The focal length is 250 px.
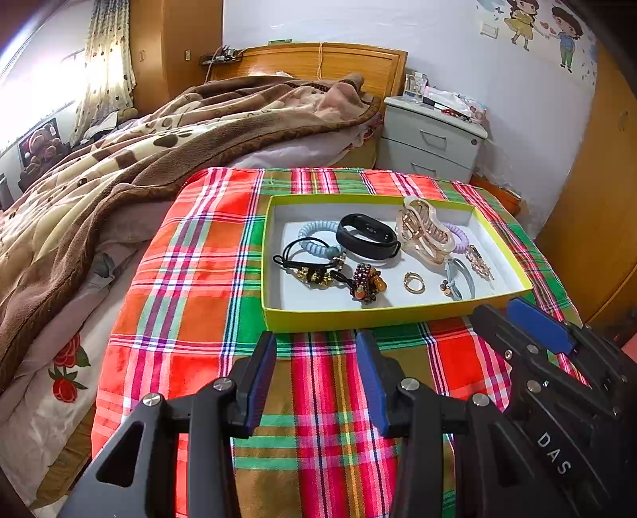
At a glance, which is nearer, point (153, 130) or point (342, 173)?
point (342, 173)

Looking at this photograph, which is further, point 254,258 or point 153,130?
point 153,130

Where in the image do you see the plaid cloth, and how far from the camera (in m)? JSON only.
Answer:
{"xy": [191, 279], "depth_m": 0.215}

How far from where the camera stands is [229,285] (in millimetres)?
214

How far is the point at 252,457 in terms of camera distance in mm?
124

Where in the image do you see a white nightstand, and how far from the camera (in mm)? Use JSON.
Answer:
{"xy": [433, 139], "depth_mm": 730}

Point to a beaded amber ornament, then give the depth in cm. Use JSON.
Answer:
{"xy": [368, 284], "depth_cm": 19.4}

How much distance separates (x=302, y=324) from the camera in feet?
0.58

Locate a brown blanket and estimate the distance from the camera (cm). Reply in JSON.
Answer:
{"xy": [119, 159], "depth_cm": 51.1}

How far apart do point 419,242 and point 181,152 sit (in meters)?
0.46

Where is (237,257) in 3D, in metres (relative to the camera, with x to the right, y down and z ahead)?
(-0.078, -0.016, 0.238)

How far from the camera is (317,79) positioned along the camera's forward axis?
108.2 cm

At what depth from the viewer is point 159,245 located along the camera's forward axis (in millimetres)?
243

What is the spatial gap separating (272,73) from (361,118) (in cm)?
103.3

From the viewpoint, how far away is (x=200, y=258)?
23.4cm

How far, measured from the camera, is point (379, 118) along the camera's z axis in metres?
0.81

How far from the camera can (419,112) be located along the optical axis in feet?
2.23

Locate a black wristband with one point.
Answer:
[366,236]

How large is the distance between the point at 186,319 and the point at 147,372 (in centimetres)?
5.9

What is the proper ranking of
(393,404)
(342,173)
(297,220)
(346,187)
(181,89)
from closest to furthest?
(393,404), (297,220), (346,187), (342,173), (181,89)

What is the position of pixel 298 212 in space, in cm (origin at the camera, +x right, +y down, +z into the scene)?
(-1.9, -7.1, 27.5)

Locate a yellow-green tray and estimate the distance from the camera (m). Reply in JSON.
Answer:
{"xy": [374, 316], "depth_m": 0.177}

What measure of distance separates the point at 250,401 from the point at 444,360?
16.8cm
